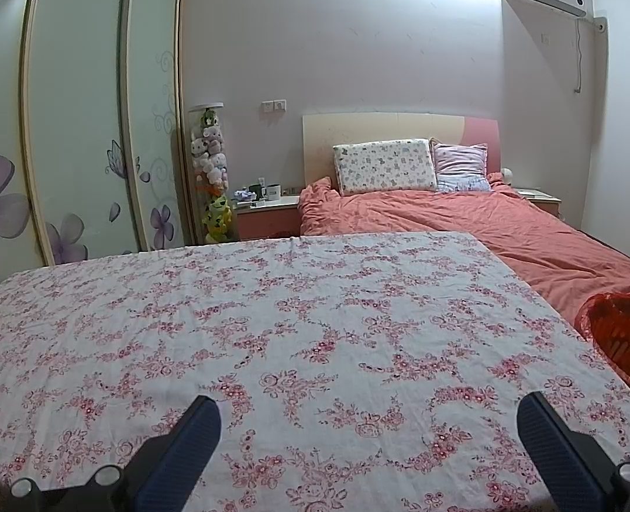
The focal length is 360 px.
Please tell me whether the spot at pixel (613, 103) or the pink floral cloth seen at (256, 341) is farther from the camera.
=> It would be the spot at pixel (613, 103).
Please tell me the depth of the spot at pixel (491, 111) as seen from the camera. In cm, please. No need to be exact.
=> 244 centimeters from the camera.
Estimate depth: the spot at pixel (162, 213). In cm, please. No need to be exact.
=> 208 centimeters from the camera.
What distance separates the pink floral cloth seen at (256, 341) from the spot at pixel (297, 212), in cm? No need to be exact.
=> It comes to 193 centimeters.
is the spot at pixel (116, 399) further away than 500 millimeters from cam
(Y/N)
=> N
